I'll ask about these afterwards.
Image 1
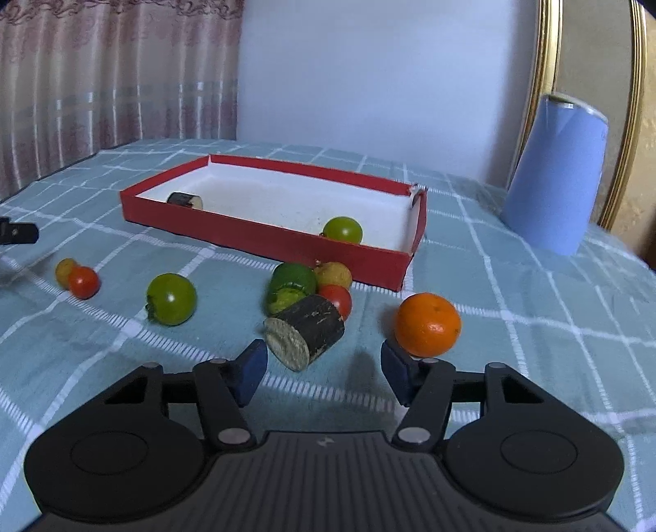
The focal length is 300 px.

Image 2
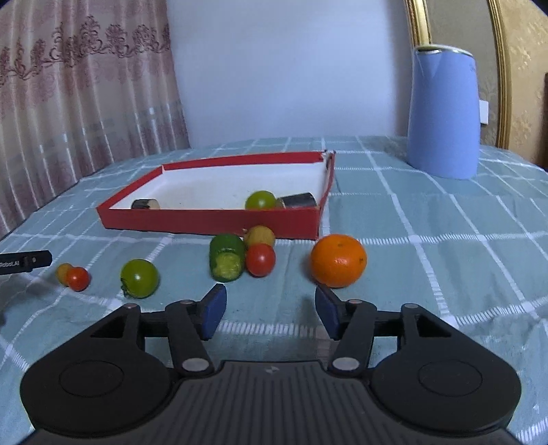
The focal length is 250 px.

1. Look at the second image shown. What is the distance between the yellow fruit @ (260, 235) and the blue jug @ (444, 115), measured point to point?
34.8 cm
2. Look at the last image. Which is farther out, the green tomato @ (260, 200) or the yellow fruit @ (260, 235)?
the green tomato
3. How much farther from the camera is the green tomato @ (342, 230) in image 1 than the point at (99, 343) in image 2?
19.7 cm
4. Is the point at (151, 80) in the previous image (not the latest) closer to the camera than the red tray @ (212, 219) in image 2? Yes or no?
no
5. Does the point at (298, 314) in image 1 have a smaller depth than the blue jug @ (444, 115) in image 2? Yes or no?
yes
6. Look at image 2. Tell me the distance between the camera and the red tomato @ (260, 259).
20.0 cm
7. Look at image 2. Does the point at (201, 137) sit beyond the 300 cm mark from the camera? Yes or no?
no
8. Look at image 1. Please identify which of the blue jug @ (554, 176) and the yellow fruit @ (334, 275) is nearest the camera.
the yellow fruit
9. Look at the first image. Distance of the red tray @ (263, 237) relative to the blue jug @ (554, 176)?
38.2 cm
